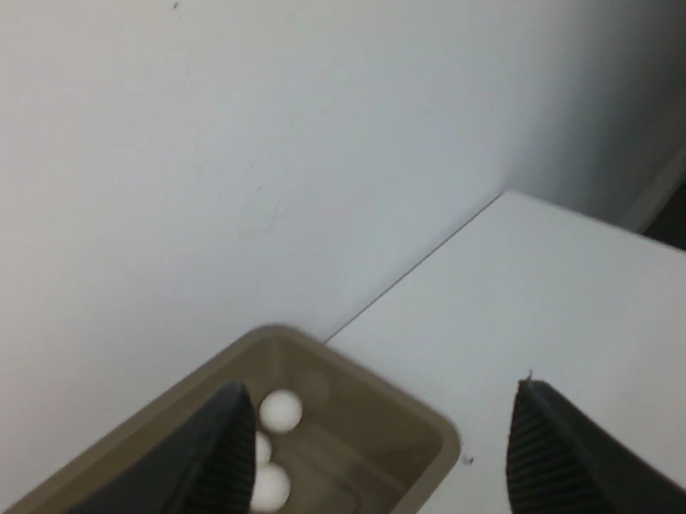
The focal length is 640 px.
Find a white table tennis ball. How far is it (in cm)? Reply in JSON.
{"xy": [280, 407], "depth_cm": 60.6}
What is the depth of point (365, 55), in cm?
58.1
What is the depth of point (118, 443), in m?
0.509
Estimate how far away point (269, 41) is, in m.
0.484
